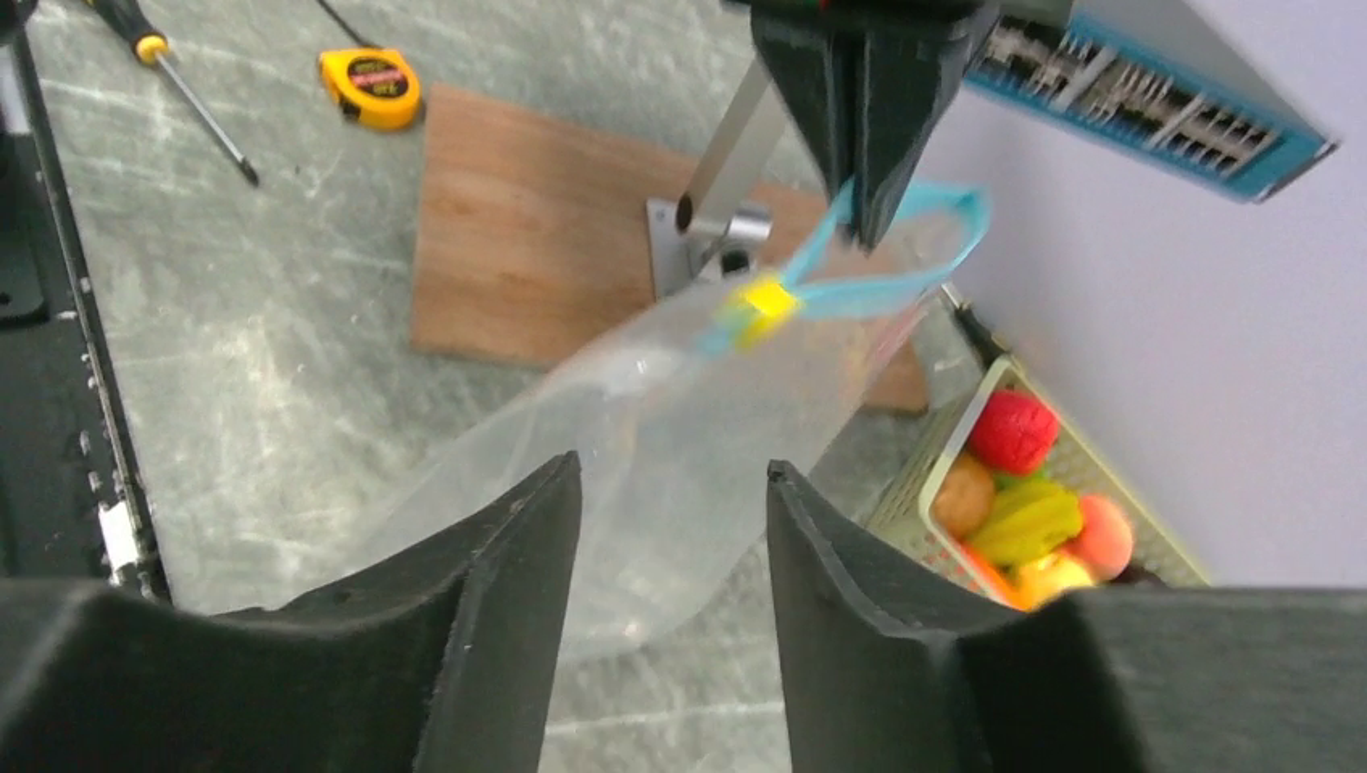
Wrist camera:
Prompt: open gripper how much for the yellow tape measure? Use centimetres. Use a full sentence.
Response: The real-world width of the yellow tape measure is close to 6.0 cm.

